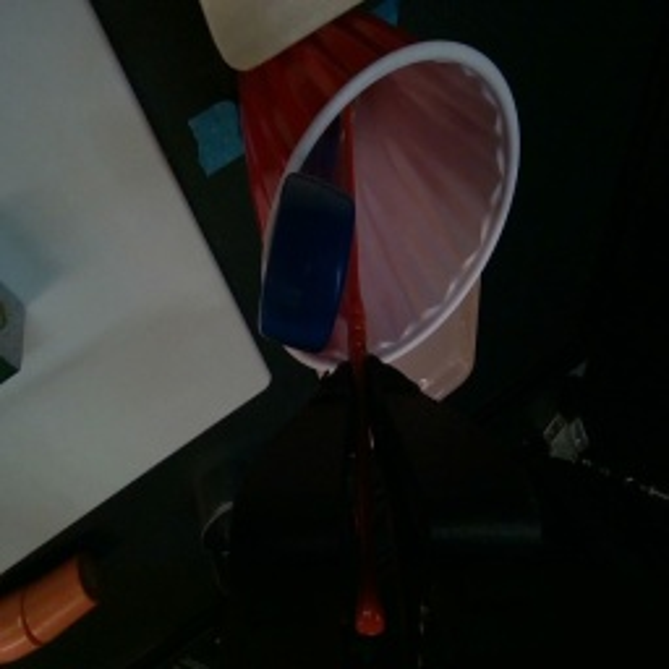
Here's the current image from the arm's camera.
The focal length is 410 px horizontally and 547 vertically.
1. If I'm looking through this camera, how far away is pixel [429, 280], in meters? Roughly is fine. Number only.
0.19
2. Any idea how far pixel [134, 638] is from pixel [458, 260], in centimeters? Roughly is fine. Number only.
47
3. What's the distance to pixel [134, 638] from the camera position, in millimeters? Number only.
445
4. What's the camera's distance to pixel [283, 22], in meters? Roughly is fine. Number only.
0.11
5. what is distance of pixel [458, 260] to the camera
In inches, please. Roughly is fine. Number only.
7
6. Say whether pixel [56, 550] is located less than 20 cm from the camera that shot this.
No
